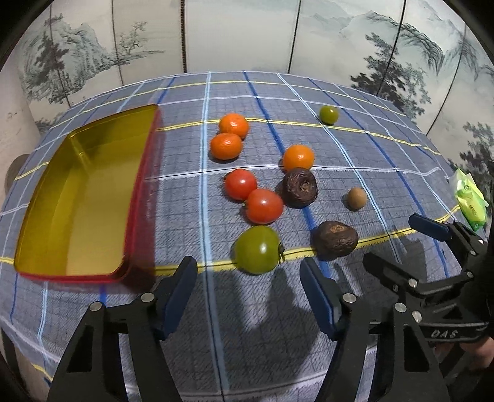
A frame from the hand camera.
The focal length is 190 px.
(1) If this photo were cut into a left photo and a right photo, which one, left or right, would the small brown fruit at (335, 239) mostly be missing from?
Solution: Left.
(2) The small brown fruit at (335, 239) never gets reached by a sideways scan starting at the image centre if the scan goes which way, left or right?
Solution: Left.
